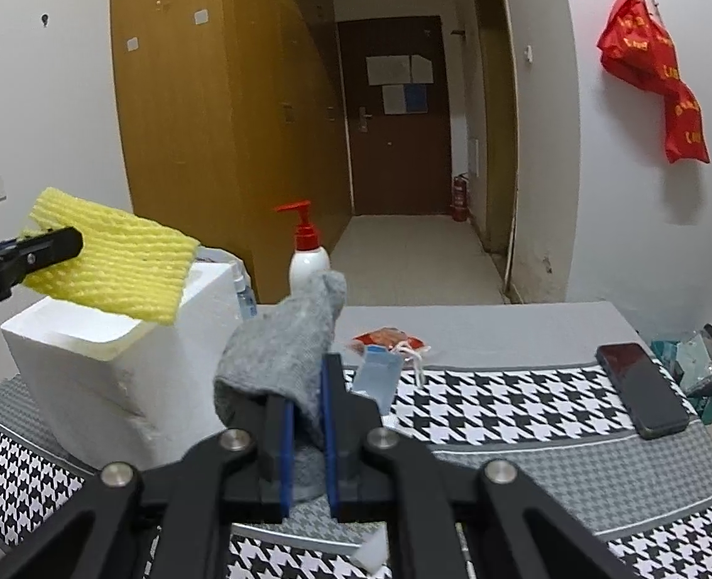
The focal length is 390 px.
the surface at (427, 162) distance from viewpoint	3.64m
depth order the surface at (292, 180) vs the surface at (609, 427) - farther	the surface at (292, 180)
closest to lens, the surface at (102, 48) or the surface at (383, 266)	the surface at (102, 48)
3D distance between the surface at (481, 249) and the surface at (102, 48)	2.80m
